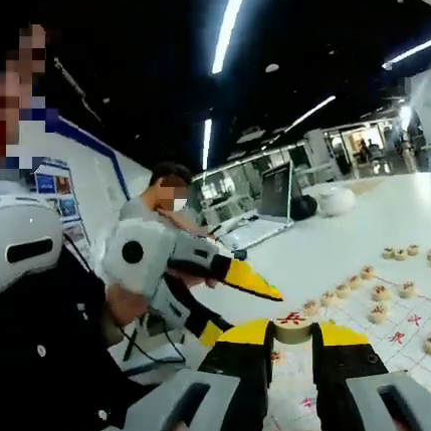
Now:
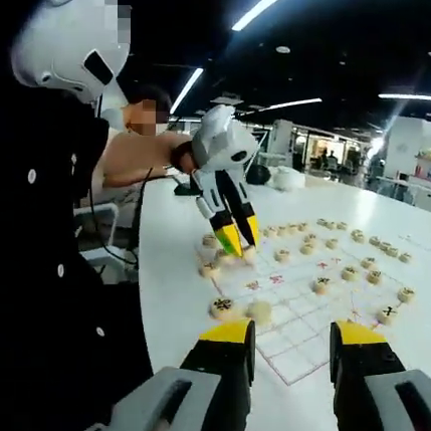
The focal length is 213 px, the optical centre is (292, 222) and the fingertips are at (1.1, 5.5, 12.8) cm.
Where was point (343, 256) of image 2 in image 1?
[425, 309]
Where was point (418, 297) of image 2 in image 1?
out of view
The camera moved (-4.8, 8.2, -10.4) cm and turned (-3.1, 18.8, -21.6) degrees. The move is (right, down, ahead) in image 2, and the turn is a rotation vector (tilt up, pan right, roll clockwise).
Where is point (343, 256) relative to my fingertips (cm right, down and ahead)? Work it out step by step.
Match in image 1: (425, 309)
Lens distortion: too large to triangulate
Depth by eye ≈ 37.7 cm
Right of the camera ≈ 9.1 cm
Down from the camera ≈ 6.2 cm
From the fingertips = (right, down, depth) − fingertips = (9.1, 6.2, 37.7) − (1.1, 5.5, 12.8) = (8.0, 0.7, 24.9) cm
Would the fingertips close on that exact spot? no
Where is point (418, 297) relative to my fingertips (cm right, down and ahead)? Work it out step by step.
Match in image 1: out of view, so can't triangulate
Depth by eye ≈ 26.5 cm
Right of the camera ≈ 18.9 cm
Down from the camera ≈ 11.4 cm
From the fingertips = (right, down, depth) − fingertips = (18.9, 11.4, 26.5) − (1.1, 5.5, 12.8) = (17.8, 5.9, 13.7) cm
Would the fingertips close on that exact spot? no
